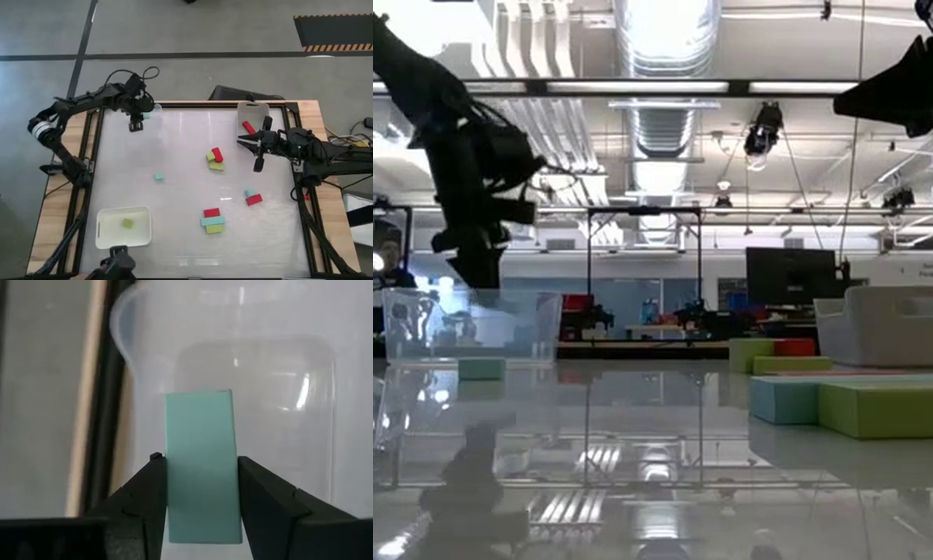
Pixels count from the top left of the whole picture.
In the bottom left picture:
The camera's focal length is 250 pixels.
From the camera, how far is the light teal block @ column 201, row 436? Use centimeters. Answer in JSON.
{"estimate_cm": 10.0}
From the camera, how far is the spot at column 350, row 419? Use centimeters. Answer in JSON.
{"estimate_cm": 18.0}
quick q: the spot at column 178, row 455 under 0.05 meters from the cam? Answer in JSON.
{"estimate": false}
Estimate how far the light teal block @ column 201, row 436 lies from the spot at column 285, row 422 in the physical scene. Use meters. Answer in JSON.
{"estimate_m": 0.114}
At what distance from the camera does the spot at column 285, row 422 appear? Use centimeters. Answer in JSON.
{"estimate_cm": 19.0}
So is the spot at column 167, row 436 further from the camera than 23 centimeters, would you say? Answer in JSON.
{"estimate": false}
